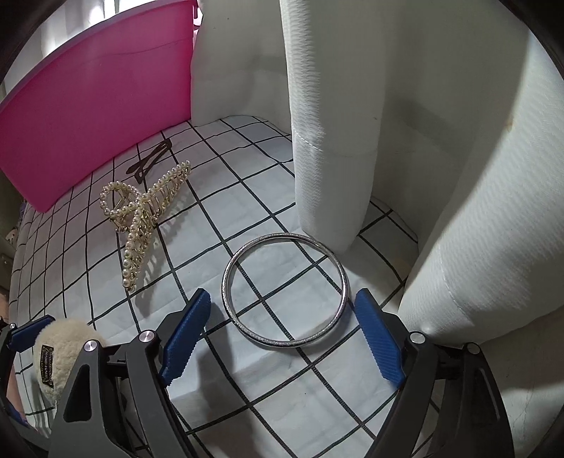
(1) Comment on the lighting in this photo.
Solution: Soft light comes from the background, leaving the gripper in the foreground fairly dark.
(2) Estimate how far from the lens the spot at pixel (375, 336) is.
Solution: About 3in
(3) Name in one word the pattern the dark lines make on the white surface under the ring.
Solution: Grid
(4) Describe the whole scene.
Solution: A gripper with blue-padded fingers reaches toward a silver ring on a white surface with dark lines. A pearl-beaded accessory and a dark hair accessory lie farther back, near a bright pink container. White fabric hangs along the right side.
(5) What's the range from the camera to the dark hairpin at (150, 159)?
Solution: About 8in
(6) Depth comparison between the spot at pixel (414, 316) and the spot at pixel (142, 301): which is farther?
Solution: The spot at pixel (142, 301)
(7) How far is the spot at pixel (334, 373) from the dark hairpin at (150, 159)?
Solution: About 10in
